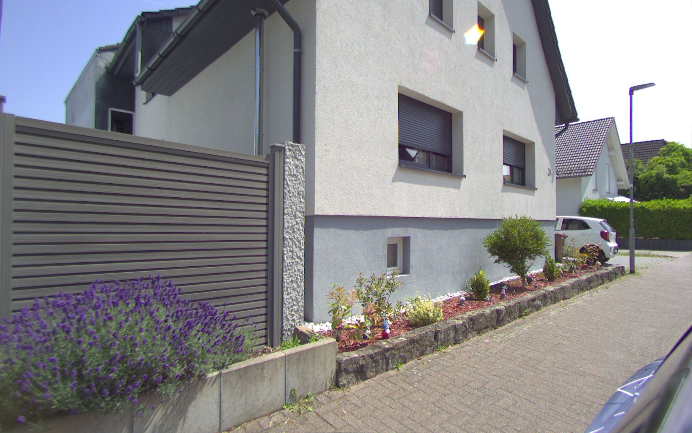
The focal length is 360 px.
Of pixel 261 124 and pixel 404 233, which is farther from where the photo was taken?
pixel 404 233

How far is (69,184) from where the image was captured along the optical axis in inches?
93.1

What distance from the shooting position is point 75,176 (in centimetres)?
240

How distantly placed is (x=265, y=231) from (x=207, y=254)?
59 centimetres

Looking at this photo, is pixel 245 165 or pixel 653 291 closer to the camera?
pixel 245 165

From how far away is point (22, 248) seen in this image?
2212 mm

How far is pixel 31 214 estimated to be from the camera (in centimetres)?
225

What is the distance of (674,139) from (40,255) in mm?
46783

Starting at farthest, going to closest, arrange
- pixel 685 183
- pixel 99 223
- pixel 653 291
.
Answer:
pixel 685 183
pixel 653 291
pixel 99 223

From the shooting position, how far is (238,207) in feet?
10.5

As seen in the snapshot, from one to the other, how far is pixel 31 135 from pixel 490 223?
297 inches

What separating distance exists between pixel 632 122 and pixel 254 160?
10.8 m

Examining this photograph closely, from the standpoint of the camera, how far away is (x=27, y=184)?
2.23 metres

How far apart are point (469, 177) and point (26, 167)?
21.6ft

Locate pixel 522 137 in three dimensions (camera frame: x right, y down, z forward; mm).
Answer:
(4650, -1840, 9170)

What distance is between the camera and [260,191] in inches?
131

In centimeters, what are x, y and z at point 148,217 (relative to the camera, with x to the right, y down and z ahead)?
(-146, 4, 270)

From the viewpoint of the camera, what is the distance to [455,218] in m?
6.74

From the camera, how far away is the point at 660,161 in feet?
100

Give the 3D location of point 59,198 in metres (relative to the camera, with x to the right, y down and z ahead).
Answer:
(-1.85, -0.09, 2.35)

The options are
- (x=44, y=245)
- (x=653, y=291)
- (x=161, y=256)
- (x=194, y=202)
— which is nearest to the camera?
(x=44, y=245)

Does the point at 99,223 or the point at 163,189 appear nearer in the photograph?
the point at 99,223

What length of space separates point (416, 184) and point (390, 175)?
0.66 metres
